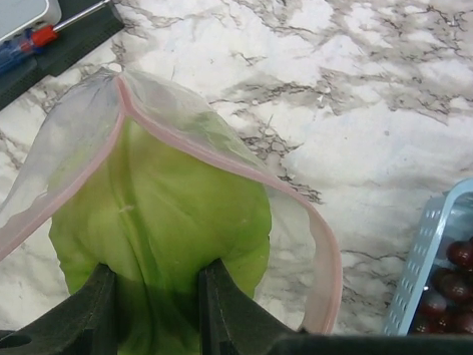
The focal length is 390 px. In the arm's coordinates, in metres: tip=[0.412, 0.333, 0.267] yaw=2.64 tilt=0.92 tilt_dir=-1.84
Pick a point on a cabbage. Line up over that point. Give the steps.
Cabbage: pixel (157, 214)
Going straight down, the gripper lands at: (169, 266)
Offset right in the image: about 0.008 m (measured parallel to the ground, though from here the point appears left of the landing spot)
Offset up in the image: about 0.019 m
Image right, in the arm's axes = (cos(yaw), sin(yaw)) = (cos(2.64), sin(2.64)) = (-0.877, 0.481)
Image up, in the arm's axes = (-sin(yaw), cos(yaw)) = (-0.481, -0.877)
Move = offset right * image right + offset up * image up = 0.008 * (-0.877, 0.481) + 0.019 * (-0.481, -0.877) = (-0.016, -0.013) m
New position = tip + move = (0.412, 0.333) + (-0.016, -0.013) = (0.396, 0.320) m
Length of the move = sqrt((-0.016)^2 + (-0.013)^2) = 0.021 m
Already lined up (within 0.02 m)? 0.021 >= 0.02, so no
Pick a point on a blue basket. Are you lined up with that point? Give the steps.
Blue basket: pixel (447, 211)
Going straight down, the gripper lands at: (169, 266)
Offset right in the image: about 0.140 m
Offset up in the image: about 0.021 m
Image right, in the arm's axes = (cos(yaw), sin(yaw)) = (cos(2.64), sin(2.64)) = (-0.877, 0.481)
Image up, in the arm's axes = (-sin(yaw), cos(yaw)) = (-0.481, -0.877)
Move = offset right * image right + offset up * image up = 0.140 * (-0.877, 0.481) + 0.021 * (-0.481, -0.877) = (-0.133, 0.049) m
New position = tip + move = (0.412, 0.333) + (-0.133, 0.049) = (0.279, 0.382) m
Length of the move = sqrt((-0.133)^2 + 0.049^2) = 0.142 m
Lined up (within 0.02 m)? 0.142 >= 0.02, so no
